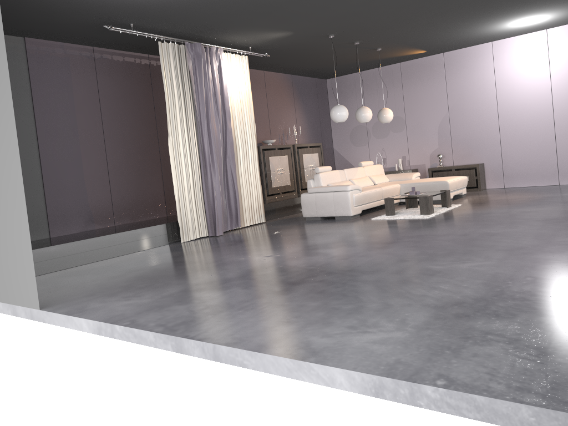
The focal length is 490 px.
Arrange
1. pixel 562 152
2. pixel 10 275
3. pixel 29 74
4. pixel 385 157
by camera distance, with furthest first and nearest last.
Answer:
pixel 385 157
pixel 562 152
pixel 29 74
pixel 10 275

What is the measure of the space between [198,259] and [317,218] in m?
2.94

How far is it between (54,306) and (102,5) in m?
3.53

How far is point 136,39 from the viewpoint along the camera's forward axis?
7.20m

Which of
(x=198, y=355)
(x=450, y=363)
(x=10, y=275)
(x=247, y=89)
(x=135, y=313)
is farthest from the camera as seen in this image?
(x=247, y=89)

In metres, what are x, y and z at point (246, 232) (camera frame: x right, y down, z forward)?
(-0.57, 0.66, 7.43)

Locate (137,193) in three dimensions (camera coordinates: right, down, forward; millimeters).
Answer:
(-2321, 82, 7803)

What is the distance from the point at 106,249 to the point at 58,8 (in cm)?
292

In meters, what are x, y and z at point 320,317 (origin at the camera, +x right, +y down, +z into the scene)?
(0.22, 0.77, 2.95)

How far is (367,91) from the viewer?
11787mm

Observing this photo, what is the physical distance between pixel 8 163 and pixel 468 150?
9.00 m

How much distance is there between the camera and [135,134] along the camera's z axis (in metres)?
7.82

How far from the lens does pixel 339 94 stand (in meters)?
12.3

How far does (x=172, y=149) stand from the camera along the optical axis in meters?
6.95

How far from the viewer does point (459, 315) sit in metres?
2.72

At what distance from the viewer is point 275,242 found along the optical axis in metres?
6.12

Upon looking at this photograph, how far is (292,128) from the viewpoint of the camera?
11189mm

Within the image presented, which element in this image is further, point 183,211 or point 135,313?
point 183,211

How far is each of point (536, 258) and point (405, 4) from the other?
4360 millimetres

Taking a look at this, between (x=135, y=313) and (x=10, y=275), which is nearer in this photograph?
(x=135, y=313)

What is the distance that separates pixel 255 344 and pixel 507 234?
3.42 metres

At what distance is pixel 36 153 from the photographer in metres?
6.59

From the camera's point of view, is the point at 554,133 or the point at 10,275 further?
the point at 554,133
